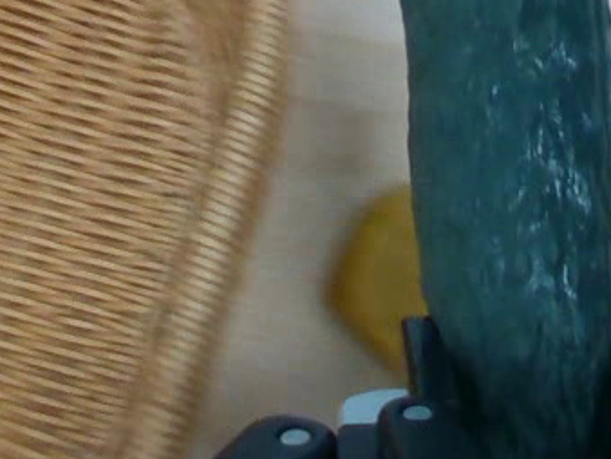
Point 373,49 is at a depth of 14 in.
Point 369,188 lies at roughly 14 in from the camera.
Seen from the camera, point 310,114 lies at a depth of 14 in.
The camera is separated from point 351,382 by 13 in.
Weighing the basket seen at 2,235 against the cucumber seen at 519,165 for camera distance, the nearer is the cucumber.
